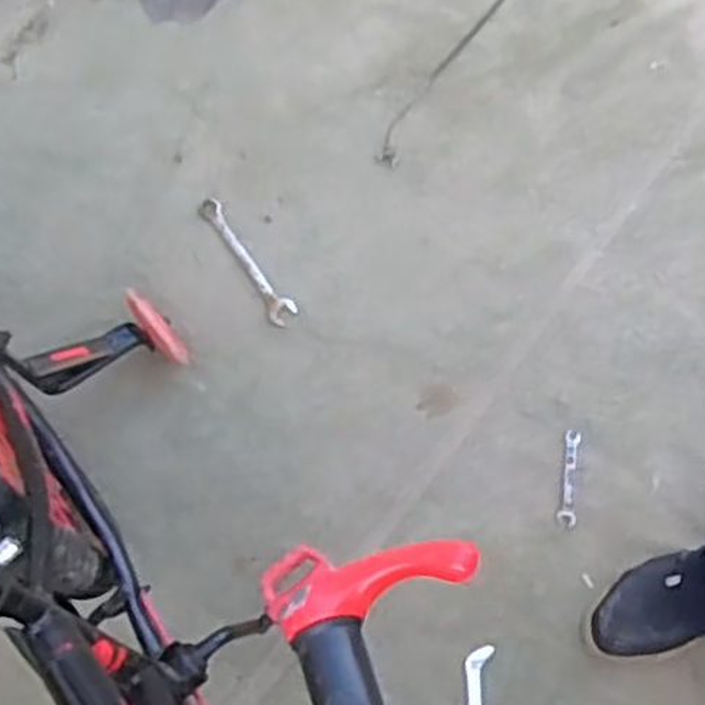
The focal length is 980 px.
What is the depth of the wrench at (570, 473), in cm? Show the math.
Opposite edges: (572, 429), (565, 528)
Actual size across the view ≈ 11.8 cm
Apparent size = √((572 − 565)² + (528 − 429)²) = 99 px
Depth = focal length × actual size ÷ apparent size = 980 × 11.8 ÷ 99 = 116.8 cm
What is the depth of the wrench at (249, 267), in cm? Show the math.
Opposite edges: (201, 204), (288, 320)
Actual size across the view ≈ 17.9 cm
Apparent size = √((288 − 201)² + (320 − 204)²) = 145 px
Depth = focal length × actual size ÷ apparent size = 980 × 17.9 ÷ 145 = 121.0 cm
